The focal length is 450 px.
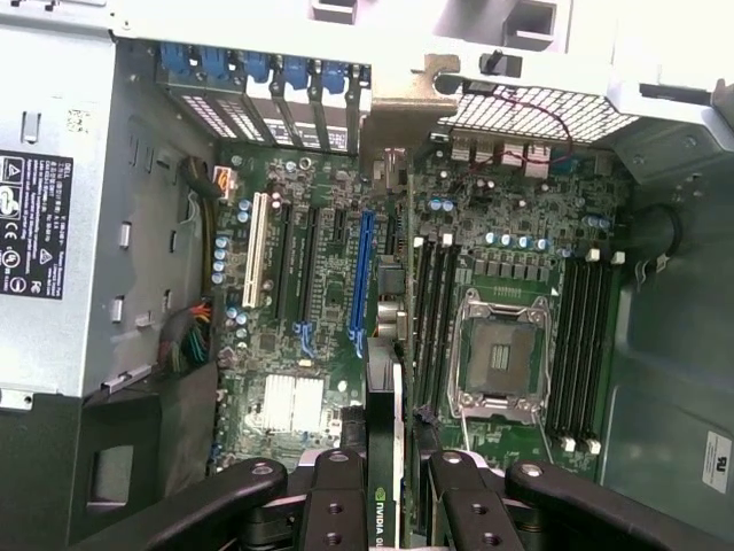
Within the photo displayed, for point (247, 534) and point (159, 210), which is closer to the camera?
point (247, 534)

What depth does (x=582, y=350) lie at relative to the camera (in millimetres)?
355

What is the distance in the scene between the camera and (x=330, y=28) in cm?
19.8

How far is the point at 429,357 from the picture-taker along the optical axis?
35.3 cm

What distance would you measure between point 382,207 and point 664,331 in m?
0.217

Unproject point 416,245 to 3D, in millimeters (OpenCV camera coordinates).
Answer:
(38, -27, 337)

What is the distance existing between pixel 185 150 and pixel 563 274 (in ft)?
0.959

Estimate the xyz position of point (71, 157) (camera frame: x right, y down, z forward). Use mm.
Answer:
(-133, -55, 202)

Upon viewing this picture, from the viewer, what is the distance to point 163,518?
82 mm

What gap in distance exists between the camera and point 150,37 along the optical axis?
197 mm

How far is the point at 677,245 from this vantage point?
0.985ft

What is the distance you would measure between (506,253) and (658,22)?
0.780 ft

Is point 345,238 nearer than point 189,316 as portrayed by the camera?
No

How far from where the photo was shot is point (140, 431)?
0.748 ft

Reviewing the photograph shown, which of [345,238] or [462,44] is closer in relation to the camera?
[462,44]

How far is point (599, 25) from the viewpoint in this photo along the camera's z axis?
1.225 ft

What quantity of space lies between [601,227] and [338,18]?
0.845ft

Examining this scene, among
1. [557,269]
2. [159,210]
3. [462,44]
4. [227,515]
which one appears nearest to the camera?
[227,515]

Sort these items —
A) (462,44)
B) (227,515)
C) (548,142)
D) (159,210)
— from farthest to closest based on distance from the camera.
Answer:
(548,142) → (159,210) → (462,44) → (227,515)

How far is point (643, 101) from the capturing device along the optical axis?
0.719ft

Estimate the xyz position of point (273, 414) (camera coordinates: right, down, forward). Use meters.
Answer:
(-0.071, 0.103, 0.347)

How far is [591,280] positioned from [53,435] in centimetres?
36.0

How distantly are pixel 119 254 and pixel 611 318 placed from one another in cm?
34.8
